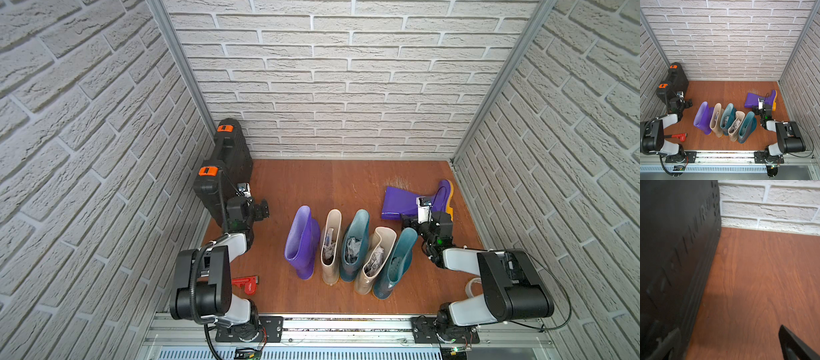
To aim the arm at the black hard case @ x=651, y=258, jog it 5.9 cm left and 6.3 cm up.
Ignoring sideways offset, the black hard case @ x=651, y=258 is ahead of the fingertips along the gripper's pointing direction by 1.0 cm.
